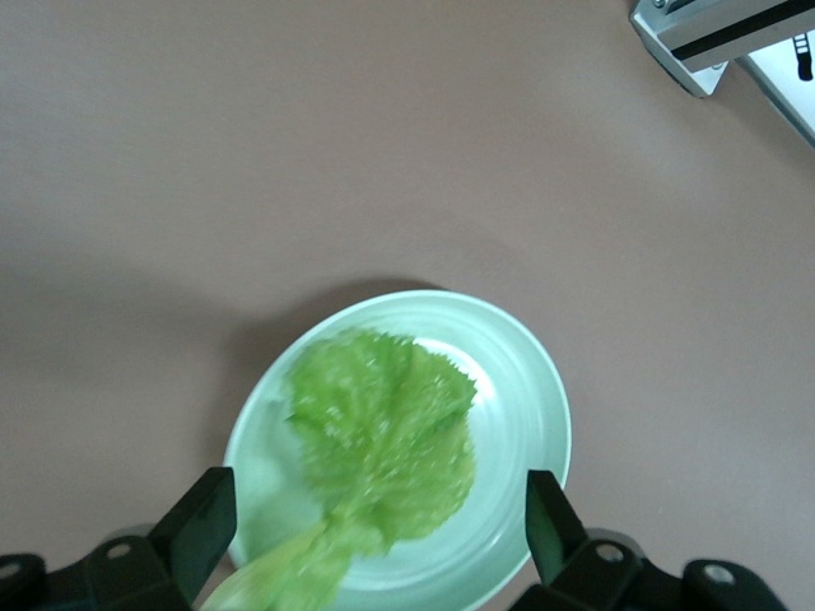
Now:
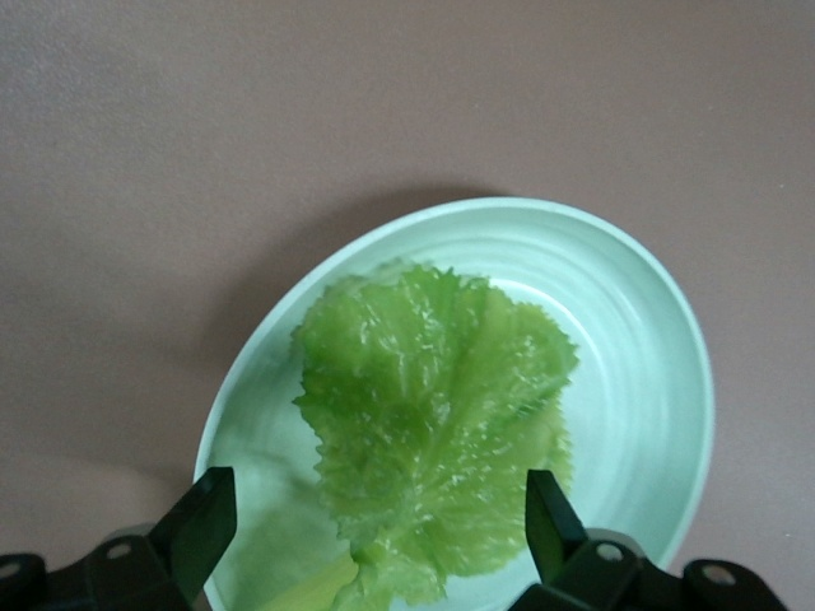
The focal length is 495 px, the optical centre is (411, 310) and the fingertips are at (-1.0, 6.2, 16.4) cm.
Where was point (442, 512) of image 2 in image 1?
[385, 494]
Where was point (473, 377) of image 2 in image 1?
[402, 402]
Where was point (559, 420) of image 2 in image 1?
[465, 431]
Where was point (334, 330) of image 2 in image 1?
[310, 375]
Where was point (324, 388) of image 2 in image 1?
[305, 411]
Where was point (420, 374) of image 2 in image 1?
[367, 401]
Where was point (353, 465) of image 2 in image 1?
[323, 460]
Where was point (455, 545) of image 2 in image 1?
[394, 517]
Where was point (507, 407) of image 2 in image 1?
[426, 422]
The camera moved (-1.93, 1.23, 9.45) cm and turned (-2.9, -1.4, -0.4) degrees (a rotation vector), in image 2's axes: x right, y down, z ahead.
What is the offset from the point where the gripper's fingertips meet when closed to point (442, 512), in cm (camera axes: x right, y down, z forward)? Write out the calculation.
Same point in image 1: (385, 494)
Lens distortion: small
Corrected for the turn = (385, 494) rotated by (2.9, 1.4, 0.4) degrees = (396, 466)
Shift in x = 396 - 442 = -46 px
Pixels from centre = 396 - 411 = -15 px
Depth = (focal length × move right - pixels from centre × move ahead) / shift = (495 × (-1.93) - (-15) × 9.45) / (-46) = (-955.35 - (-141.75)) / (-46) = -813.6 / (-46) = 17.7 cm
Right of the camera = (x - centre x) × depth / focal length = (442 - 411) × 17.7 / 495 = 1.1 cm
Down from the camera = (y - centre y) × depth / focal length = (512 - 310) × 17.7 / 495 = 7.2 cm
Offset = (right, down, depth) - fingertips = (1.1, 7.2, 17.7) - (-1.0, 6.2, 16.4) = (2.1, 1.0, 1.3) cm
If I closed now, would that point be between the fingertips? maybe
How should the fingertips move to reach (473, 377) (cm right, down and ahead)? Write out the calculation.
Same point in image 1: (402, 402)
Lens distortion: small
Corrected for the turn = (402, 402) rotated by (2.9, 1.4, 0.4) degrees = (414, 376)
Shift in x = 414 - 473 = -59 px
Pixels from centre = 414 - 411 = 3 px
Depth = (focal length × move right - pixels from centre × move ahead) / shift = (495 × (-1.93) - 3 × 9.45) / (-59) = (-955.35 - 28.35) / (-59) = -983.7 / (-59) = 16.7 cm
Right of the camera = (x - centre x) × depth / focal length = (473 - 411) × 16.7 / 495 = 2.1 cm
Down from the camera = (y - centre y) × depth / focal length = (377 - 310) × 16.7 / 495 = 2.3 cm
Offset = (right, down, depth) - fingertips = (2.1, 2.3, 16.7) - (-1.0, 6.2, 16.4) = (3.1, -3.9, 0.3) cm
If I closed now, would that point be between the fingertips? no
